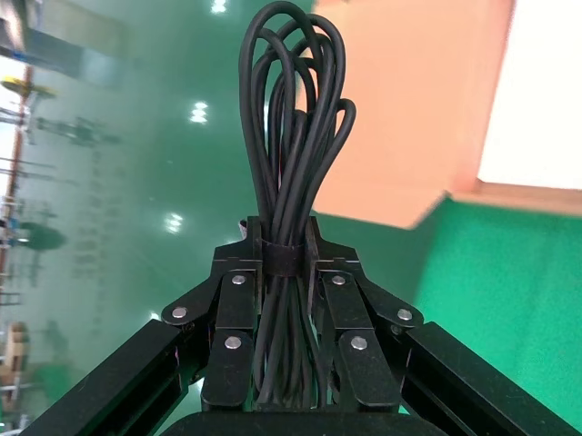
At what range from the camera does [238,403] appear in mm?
77

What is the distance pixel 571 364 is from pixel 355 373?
35.8 cm

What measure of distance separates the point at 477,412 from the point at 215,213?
2.240 feet

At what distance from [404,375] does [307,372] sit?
0.054 m

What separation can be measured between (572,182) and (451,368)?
34.1cm

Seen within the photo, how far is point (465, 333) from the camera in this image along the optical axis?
16.20 inches

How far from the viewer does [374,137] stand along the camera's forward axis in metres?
0.491

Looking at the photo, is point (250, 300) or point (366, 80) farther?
point (366, 80)

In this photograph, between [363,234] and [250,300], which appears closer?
[250,300]

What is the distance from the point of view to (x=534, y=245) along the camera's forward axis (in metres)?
0.375

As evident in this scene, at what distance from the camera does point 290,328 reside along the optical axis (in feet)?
0.495

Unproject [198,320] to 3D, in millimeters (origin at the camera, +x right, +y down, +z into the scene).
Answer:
(-25, 28, 105)

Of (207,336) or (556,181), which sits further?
(556,181)

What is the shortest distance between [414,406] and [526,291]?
32.8cm

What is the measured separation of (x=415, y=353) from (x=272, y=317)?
0.202 feet

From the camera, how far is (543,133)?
376mm

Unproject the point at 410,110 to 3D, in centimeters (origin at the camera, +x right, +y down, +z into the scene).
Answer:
(13.4, -12.2, 46.0)

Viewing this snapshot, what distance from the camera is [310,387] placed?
0.152 m

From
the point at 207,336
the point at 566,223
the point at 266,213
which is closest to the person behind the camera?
the point at 207,336

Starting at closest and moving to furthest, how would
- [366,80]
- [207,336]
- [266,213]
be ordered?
[207,336] < [266,213] < [366,80]

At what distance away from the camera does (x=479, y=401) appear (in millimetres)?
86

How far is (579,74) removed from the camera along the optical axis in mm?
362

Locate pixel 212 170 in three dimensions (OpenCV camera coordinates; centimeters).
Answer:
(-15.3, -9.2, 75.8)
